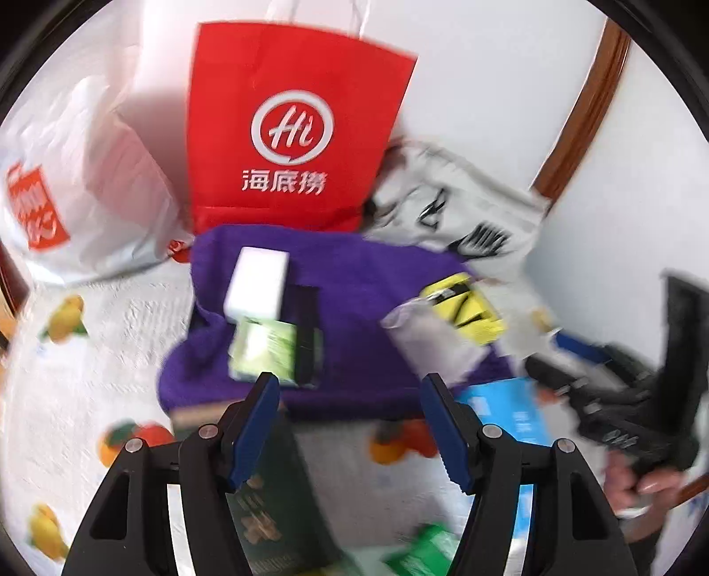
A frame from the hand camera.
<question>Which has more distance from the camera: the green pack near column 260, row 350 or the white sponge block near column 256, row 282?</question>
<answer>It would be the white sponge block.</answer>
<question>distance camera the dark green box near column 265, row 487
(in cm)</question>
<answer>Maybe 12.6 cm.</answer>
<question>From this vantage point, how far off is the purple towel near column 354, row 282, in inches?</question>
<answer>Estimated at 13.0 in.</answer>
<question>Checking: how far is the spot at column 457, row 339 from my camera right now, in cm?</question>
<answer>It's about 28.1 cm away.</answer>
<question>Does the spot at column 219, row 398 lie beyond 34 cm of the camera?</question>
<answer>no</answer>
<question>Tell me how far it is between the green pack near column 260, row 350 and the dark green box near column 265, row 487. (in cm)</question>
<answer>Somewhere around 11.5 cm.</answer>
